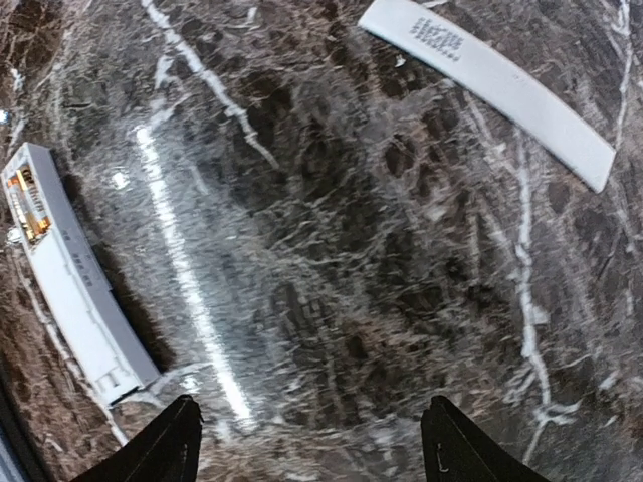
whether the batteries at (30,211) is farther from the viewer than the spot at pixel (33,133)
(Y/N)
N.

Can you tell how far the spot at pixel (540,196) is from the camera?
141 millimetres.

Can you tell how far the spot at pixel (190,359) is from the camera?
156 millimetres.

In this picture, how far from the camera is the spot at pixel (122,123)?
159 millimetres.

depth from camera for the spot at pixel (264,336)
152 millimetres.

Is the camera more than 60 millimetres away from the spot at pixel (574,245)? (Y/N)
Y.

how far apart the spot at pixel (574,245) and the batteries at (30,211)
282 millimetres.

Determine the distance from the spot at pixel (190,359) to the spot at pixel (540,196).
188 millimetres.

